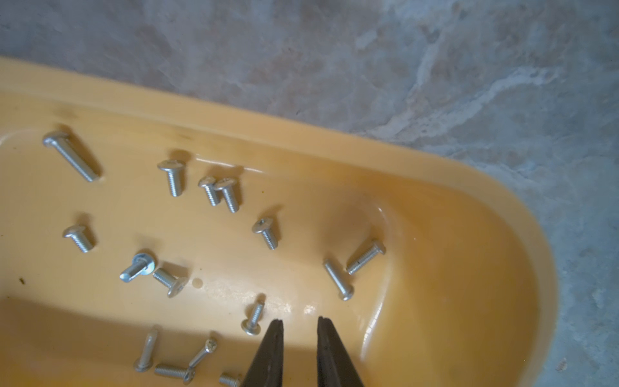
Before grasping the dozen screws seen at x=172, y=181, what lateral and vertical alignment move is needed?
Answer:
0.064 metres left, 0.049 metres up
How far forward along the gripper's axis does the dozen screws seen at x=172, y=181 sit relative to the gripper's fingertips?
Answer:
about 0.038 metres
